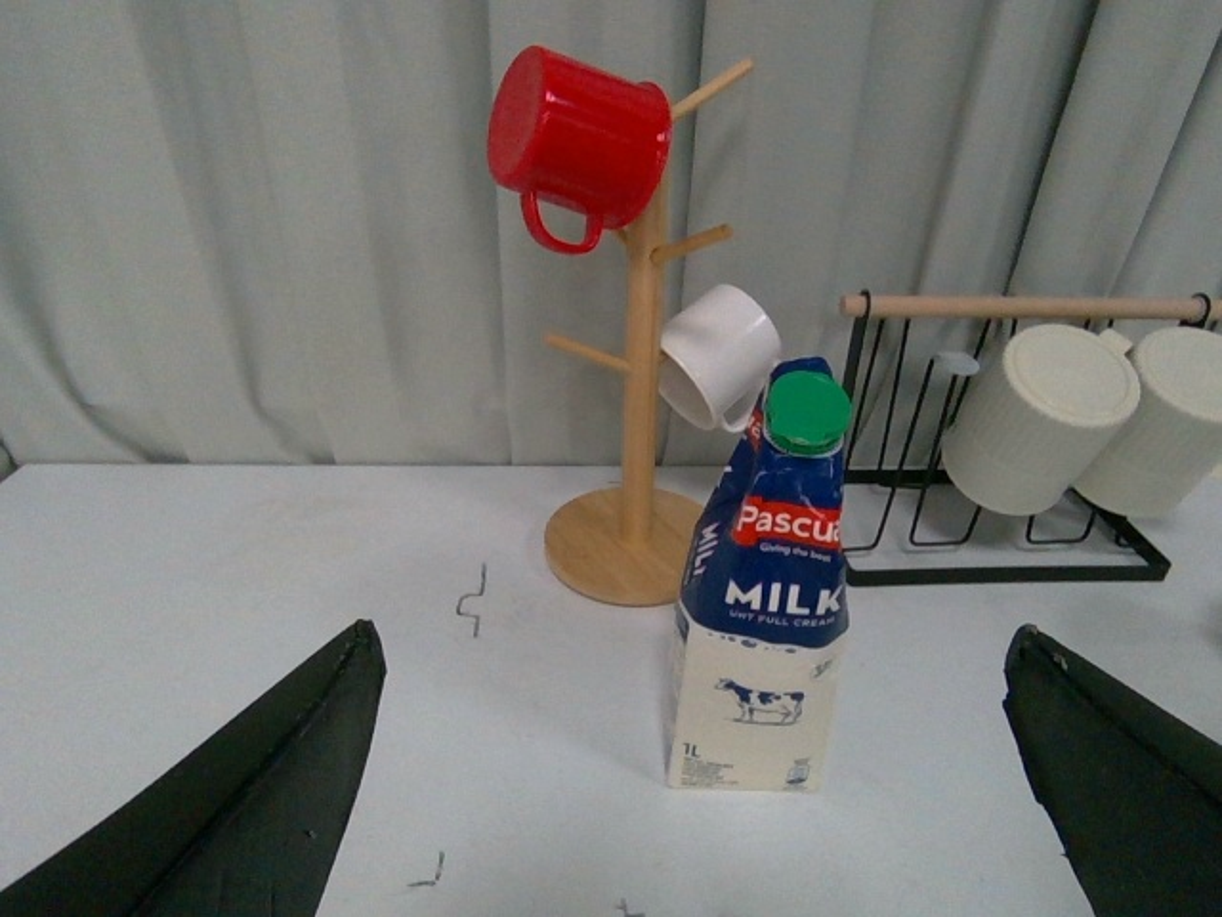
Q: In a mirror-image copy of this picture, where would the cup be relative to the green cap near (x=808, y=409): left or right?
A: Right.
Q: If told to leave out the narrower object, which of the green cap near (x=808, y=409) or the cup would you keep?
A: The cup.
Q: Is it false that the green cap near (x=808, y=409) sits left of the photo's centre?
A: Yes.
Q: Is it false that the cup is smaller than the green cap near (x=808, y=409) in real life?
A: Yes.
